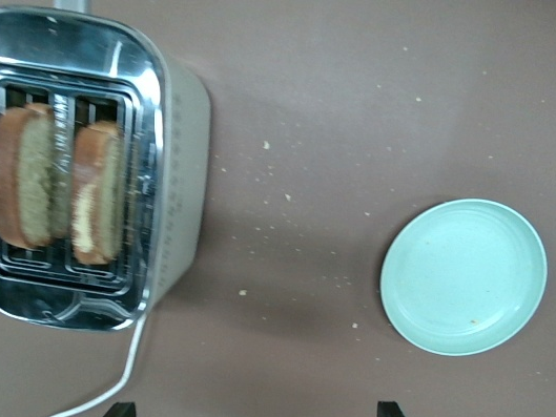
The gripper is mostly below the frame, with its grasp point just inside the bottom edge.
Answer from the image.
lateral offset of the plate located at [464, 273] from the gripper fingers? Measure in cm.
Right by 23.4 centimetres.

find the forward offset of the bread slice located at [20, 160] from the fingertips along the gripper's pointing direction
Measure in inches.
Around 4.6 inches.

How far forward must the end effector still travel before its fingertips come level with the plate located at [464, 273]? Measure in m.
Around 0.343 metres.

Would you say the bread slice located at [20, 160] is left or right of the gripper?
Left.

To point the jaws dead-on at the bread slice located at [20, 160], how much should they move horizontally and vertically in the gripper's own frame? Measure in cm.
Left by 16.7 centimetres, up by 11.7 centimetres.

